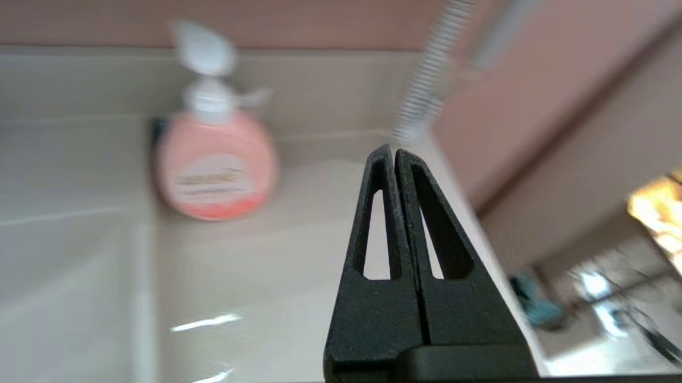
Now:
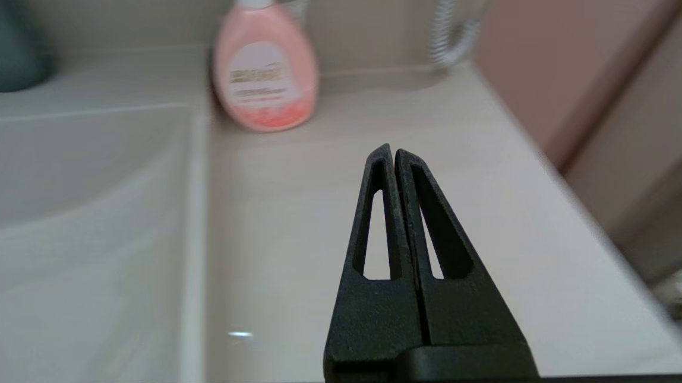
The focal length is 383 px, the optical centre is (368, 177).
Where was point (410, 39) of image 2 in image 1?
[372, 109]
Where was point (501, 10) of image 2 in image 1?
[462, 83]
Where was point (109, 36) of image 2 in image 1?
[18, 108]
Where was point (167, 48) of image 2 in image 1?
[95, 120]
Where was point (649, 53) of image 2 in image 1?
[585, 119]
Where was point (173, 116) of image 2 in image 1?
[109, 222]
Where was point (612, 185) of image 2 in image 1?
[537, 225]
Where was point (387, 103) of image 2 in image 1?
[345, 180]
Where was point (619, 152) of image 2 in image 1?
[547, 198]
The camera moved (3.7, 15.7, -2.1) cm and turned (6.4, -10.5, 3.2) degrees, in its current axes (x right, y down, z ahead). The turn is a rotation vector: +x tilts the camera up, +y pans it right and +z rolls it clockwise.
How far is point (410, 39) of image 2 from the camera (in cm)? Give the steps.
Match in image 1: (372, 109)
Lens distortion: small
Without the rotation = (372, 109) rotated by (-6.4, 10.5, -3.2) degrees = (440, 150)
Shift in y = 150 - 39 = 111 px
Pixels from centre = 150 - 177 = -27 px
Depth = (focal length × move down - pixels from centre × move ahead) / shift = (383 × 15.7 - (-27) × (-2.1)) / 111 = (6013.1 - 56.7) / 111 = 5956.4 / 111 = 53.7 cm
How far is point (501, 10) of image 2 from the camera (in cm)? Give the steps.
Match in image 1: (462, 83)
Lens distortion: small
Without the rotation = (462, 83) rotated by (-6.4, 10.5, -3.2) degrees = (533, 116)
Shift in y = 116 - 10 = 106 px
Pixels from centre = 116 - 177 = -61 px
Depth = (focal length × move down - pixels from centre × move ahead) / shift = (383 × 15.7 - (-61) × (-2.1)) / 106 = (6013.1 - 128.1) / 106 = 5885 / 106 = 55.5 cm
